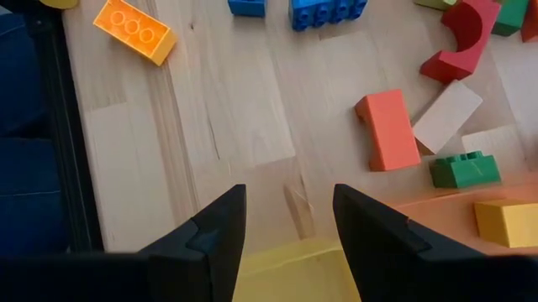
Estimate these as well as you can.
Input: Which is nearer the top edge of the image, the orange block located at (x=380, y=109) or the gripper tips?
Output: The orange block located at (x=380, y=109).
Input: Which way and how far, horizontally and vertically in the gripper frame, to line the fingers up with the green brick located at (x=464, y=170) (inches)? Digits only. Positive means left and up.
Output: -5.3, -1.1
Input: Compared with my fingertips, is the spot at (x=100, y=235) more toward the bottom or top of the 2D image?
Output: Bottom.
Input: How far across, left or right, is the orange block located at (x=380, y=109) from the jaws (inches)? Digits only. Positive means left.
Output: -2.9
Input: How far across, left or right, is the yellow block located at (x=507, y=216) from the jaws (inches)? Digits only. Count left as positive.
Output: -6.4
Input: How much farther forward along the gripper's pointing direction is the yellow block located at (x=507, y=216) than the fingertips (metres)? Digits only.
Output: 0.072
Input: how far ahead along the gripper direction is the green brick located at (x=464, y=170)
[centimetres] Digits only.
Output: 8.9
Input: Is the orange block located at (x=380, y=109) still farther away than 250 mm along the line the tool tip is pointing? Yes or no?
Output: No.
